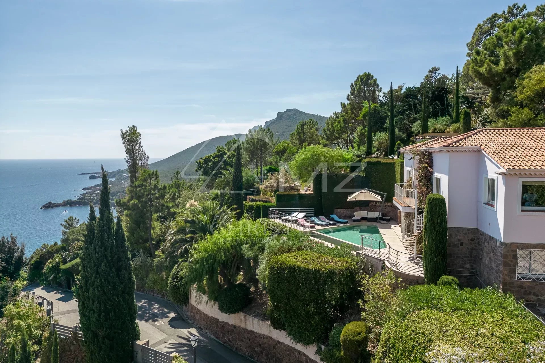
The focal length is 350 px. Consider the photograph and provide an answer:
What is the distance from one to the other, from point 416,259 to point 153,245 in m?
21.3

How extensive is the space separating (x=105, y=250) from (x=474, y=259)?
1617 cm

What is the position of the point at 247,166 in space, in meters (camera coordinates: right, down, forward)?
(-3.76, -2.19, 52.31)

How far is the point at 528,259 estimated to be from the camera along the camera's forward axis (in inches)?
440

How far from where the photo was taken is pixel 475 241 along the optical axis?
43.8 feet

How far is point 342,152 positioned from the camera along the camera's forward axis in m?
31.4

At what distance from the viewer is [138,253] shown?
28.7 meters

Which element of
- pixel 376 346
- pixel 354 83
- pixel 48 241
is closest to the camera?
pixel 376 346

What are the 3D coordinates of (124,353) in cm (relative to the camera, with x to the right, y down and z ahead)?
(-709, 826, 1675)

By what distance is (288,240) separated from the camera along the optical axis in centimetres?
1576

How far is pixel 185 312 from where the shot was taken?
22.0 metres

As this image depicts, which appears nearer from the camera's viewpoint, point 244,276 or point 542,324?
point 542,324

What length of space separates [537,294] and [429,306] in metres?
4.46

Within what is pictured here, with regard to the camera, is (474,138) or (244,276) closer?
(474,138)

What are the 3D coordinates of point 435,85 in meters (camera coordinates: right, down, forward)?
(18.54, -10.91, 39.78)

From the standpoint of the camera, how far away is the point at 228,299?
16.6 metres

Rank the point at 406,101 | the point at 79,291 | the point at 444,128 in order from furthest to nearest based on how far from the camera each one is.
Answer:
the point at 406,101 → the point at 444,128 → the point at 79,291

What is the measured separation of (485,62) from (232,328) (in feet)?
81.2

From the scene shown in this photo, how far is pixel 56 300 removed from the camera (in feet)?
91.6

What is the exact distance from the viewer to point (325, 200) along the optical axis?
84.5 ft

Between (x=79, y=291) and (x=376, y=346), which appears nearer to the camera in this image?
(x=376, y=346)

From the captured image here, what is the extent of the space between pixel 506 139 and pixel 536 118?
1130 cm

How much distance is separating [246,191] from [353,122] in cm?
2261
